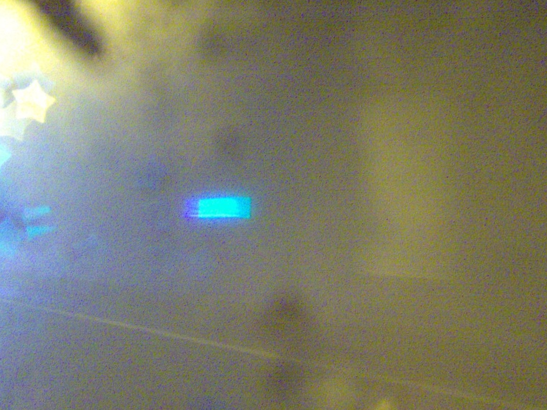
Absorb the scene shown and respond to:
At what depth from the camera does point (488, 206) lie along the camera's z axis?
6010mm

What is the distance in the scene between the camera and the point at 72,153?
9.90 meters

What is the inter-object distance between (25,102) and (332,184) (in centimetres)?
703

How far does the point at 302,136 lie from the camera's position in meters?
7.23

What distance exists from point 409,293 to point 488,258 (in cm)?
90

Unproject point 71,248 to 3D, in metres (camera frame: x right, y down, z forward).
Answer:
(-3.85, 0.82, 9.86)

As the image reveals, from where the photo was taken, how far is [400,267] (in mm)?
6470

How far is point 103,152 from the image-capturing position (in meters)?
9.41

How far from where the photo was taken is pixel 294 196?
24.0ft

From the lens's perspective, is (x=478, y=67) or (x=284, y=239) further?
(x=284, y=239)

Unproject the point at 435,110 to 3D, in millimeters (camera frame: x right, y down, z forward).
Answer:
(1766, -1023, 6300)

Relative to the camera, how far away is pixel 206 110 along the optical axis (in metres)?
7.99

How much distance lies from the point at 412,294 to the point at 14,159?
8.78 metres

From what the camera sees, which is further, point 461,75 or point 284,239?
point 284,239

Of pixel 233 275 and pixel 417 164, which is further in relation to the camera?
pixel 233 275

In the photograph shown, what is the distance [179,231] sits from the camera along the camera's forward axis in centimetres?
833

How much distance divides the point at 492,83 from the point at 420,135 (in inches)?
34.6

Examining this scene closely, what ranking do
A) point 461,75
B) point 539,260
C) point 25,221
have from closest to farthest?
point 539,260 → point 461,75 → point 25,221

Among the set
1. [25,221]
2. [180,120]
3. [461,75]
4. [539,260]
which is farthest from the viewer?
[25,221]

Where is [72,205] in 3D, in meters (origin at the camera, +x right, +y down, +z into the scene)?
(-3.88, 0.01, 9.98)

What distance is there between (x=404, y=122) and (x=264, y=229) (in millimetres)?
2273

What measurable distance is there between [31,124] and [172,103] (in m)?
4.02

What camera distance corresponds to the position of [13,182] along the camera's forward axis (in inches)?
442
